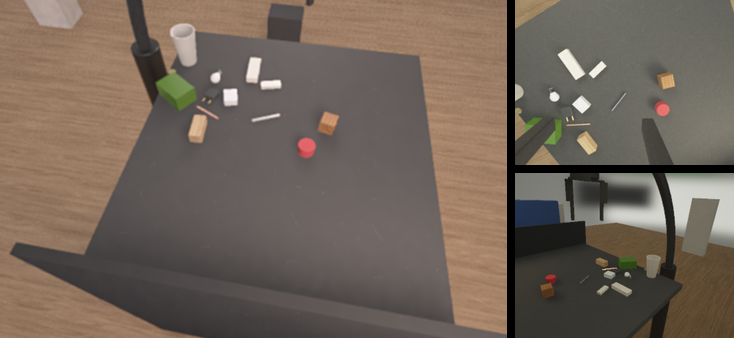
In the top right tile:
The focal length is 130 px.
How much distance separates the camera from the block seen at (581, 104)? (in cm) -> 41.5 cm
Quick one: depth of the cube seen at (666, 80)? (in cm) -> 38.4 cm
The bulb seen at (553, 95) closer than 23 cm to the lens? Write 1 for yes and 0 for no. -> 0
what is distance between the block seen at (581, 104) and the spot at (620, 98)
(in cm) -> 12.6 cm
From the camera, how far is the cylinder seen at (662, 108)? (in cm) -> 41.8 cm
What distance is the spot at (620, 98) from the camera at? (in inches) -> 16.8 in
